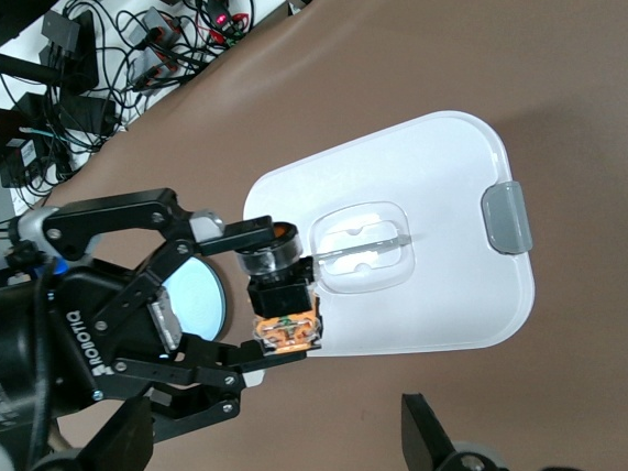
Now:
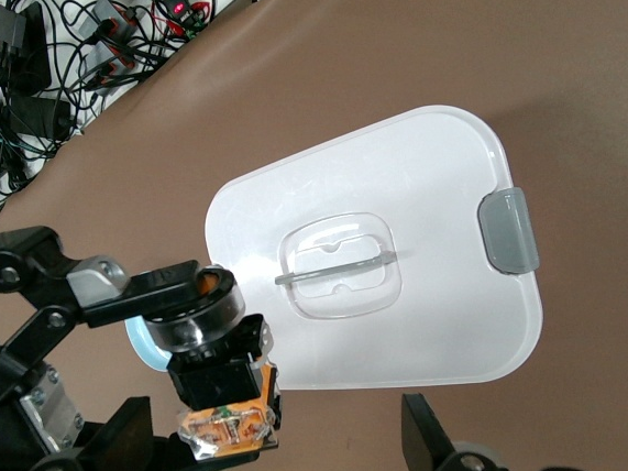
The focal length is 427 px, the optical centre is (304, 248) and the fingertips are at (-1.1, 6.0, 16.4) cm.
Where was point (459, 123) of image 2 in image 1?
[467, 126]
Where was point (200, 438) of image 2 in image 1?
[267, 339]
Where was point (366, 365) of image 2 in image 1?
[382, 334]
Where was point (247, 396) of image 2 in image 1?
[303, 309]
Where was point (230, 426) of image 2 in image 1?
[289, 331]
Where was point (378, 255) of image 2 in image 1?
[396, 237]
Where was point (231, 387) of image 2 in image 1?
[293, 302]
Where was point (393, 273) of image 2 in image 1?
[407, 253]
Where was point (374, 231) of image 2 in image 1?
[392, 217]
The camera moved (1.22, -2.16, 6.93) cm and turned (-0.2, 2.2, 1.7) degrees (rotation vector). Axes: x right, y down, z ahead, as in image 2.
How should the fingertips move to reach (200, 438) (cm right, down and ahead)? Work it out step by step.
Match in image 1: (267, 339)
Lens distortion: small
Without the rotation = (267, 339) rotated by (0.2, -2.2, -1.7) degrees = (253, 339)
Shift in y = 339 - 438 = -99 px
Pixels from centre = 339 - 248 = 91 px
Depth = (focal length * move down - pixels from centre * move ahead) / shift = (427 * (-2.16) - 91 * 6.93) / (-99) = (-922.32 - 630.63) / (-99) = -1552.95 / (-99) = 15.7 cm
Right of the camera = (x - centre x) * depth / focal length = (200 - 304) * 15.7 / 427 = -3.8 cm
Down from the camera = (y - centre y) * depth / focal length = (438 - 248) * 15.7 / 427 = 7.0 cm
From the fingertips = (right, down, depth) - fingertips = (-3.8, 7.0, 15.7) - (-1.1, 6.0, 16.4) = (-2.7, 1.0, -0.7) cm
Would closing now pinch that exact spot? maybe
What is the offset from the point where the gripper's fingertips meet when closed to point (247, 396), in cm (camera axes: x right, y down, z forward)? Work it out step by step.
Match in image 1: (303, 309)
Lens distortion: small
Without the rotation = (303, 309) rotated by (0.2, -2.2, -1.7) degrees = (288, 308)
Shift in y = 308 - 396 = -88 px
Pixels from centre = 308 - 248 = 60 px
Depth = (focal length * move down - pixels from centre * move ahead) / shift = (427 * (-2.16) - 60 * 6.93) / (-88) = (-922.32 - 415.8) / (-88) = -1338.12 / (-88) = 15.2 cm
Right of the camera = (x - centre x) * depth / focal length = (247 - 304) * 15.2 / 427 = -2.0 cm
Down from the camera = (y - centre y) * depth / focal length = (396 - 248) * 15.2 / 427 = 5.3 cm
From the fingertips = (right, down, depth) - fingertips = (-2.0, 5.3, 15.2) - (-1.1, 6.0, 16.4) = (-0.9, -0.7, -1.2) cm
Would closing now pinch that exact spot? yes
